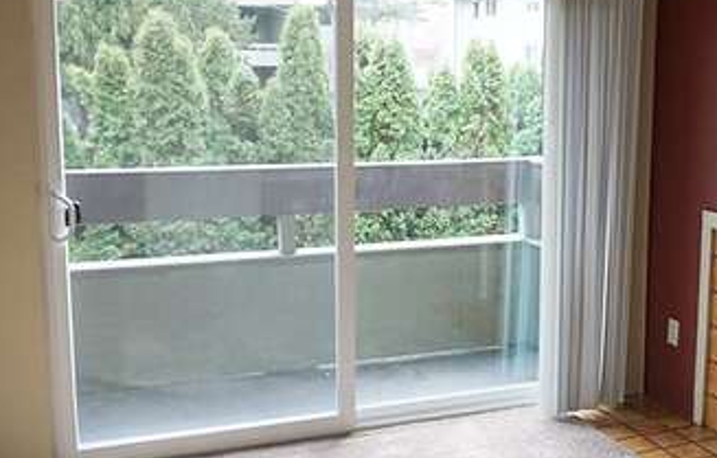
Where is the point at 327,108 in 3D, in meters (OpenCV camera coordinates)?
(-0.11, -0.47, 3.80)

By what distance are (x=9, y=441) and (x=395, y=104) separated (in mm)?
1877

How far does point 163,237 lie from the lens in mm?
3715

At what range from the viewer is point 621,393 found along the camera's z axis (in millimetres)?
4200

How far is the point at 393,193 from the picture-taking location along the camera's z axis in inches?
156

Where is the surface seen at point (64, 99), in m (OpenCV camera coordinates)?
(-1.02, -0.46, 3.55)

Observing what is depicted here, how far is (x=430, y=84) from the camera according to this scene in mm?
3926

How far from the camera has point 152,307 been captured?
3774 millimetres

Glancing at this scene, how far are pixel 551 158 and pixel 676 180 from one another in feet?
1.89

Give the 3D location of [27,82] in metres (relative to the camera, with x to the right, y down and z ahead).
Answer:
(-1.10, -0.50, 3.44)

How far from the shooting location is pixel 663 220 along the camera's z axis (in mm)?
4100

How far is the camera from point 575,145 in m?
3.92

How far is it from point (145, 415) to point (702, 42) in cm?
266

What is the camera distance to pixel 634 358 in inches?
170

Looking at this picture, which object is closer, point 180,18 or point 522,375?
point 180,18

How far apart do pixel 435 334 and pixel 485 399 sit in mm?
391

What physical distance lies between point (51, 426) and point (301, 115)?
57.0 inches

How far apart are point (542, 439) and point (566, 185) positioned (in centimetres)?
105

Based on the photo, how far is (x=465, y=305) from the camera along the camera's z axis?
13.6 feet
